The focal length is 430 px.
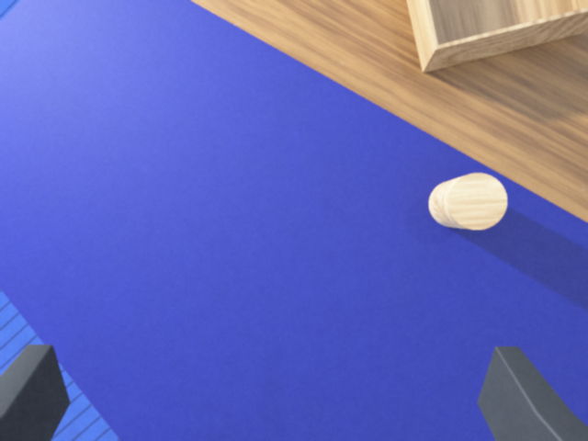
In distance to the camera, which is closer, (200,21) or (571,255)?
(571,255)

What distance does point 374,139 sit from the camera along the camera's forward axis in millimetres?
341

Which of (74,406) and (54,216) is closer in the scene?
(54,216)

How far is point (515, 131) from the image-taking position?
32.7 centimetres

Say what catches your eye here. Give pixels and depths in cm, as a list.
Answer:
- cylinder (469, 202): 27.3 cm

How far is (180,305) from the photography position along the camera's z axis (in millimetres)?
362

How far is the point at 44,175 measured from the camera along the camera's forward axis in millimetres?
375

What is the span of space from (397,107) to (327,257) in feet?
0.432

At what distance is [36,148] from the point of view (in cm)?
37.6

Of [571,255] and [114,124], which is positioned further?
[114,124]

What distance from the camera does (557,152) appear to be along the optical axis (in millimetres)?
324

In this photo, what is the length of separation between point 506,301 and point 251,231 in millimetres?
209

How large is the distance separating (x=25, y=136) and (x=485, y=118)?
38.9cm

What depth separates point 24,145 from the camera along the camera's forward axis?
1.237ft

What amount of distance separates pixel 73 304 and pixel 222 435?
0.171 metres

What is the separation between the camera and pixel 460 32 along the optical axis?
328 mm

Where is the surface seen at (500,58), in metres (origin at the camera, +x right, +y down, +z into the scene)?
(0.159, -0.125, 0.328)

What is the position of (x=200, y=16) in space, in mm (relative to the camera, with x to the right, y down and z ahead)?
(-78, -170, 356)
